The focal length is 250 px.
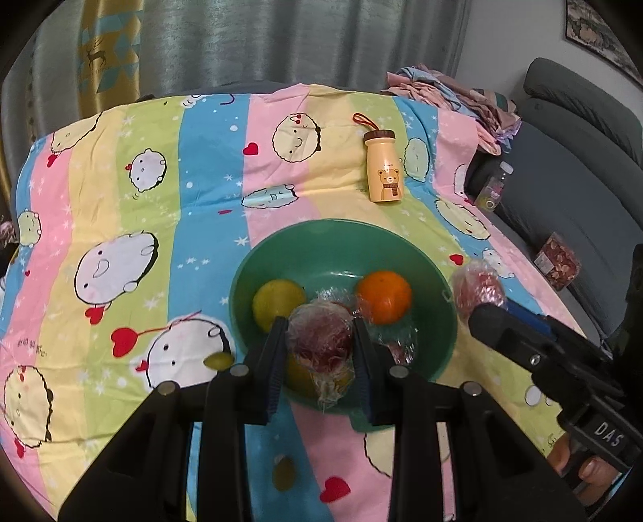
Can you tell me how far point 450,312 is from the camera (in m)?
0.205

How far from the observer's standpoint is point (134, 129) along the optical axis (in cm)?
28.8

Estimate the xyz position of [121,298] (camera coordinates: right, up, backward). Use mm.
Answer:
(-265, -47, -243)

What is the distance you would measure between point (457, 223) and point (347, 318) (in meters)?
0.482

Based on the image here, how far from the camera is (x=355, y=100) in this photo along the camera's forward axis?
43.2 cm

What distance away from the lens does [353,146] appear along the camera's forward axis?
0.446 meters

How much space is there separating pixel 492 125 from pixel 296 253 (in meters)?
0.630

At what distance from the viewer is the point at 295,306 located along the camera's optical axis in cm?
23.0

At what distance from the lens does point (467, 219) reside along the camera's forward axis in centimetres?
51.1

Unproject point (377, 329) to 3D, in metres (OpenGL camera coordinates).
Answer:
(0.059, -0.071, -0.254)

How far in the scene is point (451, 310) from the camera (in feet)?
0.668

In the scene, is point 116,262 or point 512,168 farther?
point 512,168

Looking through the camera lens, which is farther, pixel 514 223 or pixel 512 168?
pixel 514 223

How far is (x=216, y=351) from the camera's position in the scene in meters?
0.227

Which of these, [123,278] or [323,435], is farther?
[123,278]

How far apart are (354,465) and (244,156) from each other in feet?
1.485

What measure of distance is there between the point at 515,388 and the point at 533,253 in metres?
0.468
